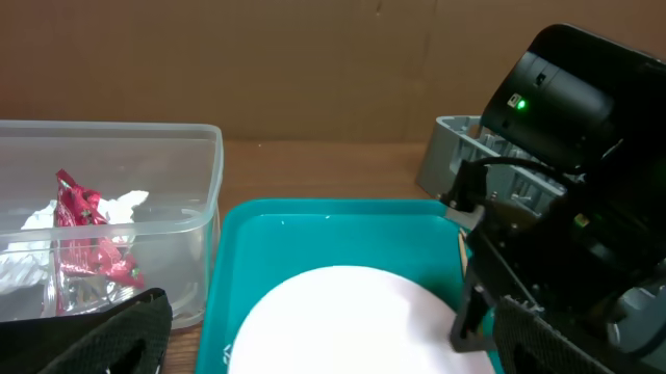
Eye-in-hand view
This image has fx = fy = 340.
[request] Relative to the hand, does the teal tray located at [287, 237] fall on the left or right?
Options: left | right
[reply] left
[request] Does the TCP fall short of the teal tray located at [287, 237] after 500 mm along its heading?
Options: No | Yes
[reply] No
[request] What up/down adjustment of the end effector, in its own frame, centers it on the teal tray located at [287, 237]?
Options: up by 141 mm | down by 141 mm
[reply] down by 141 mm
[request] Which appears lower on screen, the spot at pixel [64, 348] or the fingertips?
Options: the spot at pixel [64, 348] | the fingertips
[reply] the spot at pixel [64, 348]
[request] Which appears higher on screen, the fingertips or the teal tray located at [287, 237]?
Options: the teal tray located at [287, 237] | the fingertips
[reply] the teal tray located at [287, 237]
